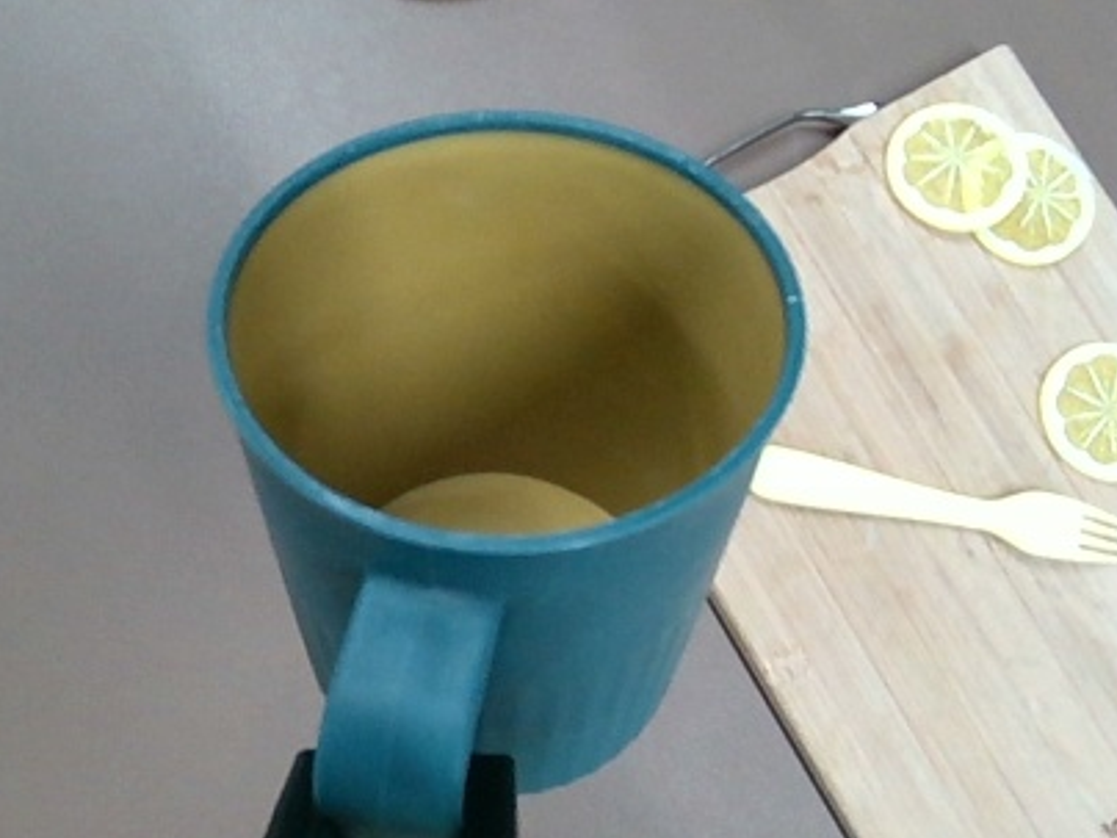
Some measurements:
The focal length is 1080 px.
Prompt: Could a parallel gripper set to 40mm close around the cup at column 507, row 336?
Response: No.

